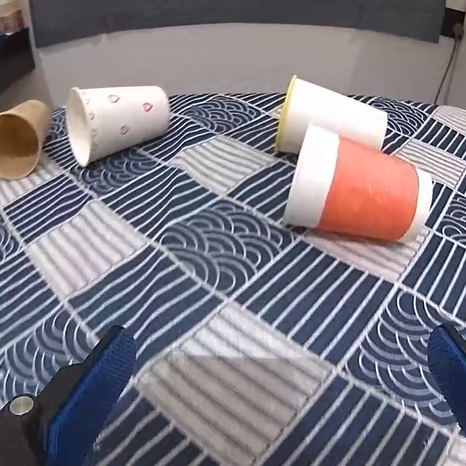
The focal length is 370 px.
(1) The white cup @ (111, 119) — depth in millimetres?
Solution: Roughly 285 millimetres
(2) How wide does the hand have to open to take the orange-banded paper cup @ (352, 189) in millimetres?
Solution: Roughly 57 millimetres
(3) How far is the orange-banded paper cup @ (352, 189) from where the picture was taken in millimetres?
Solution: Roughly 217 millimetres
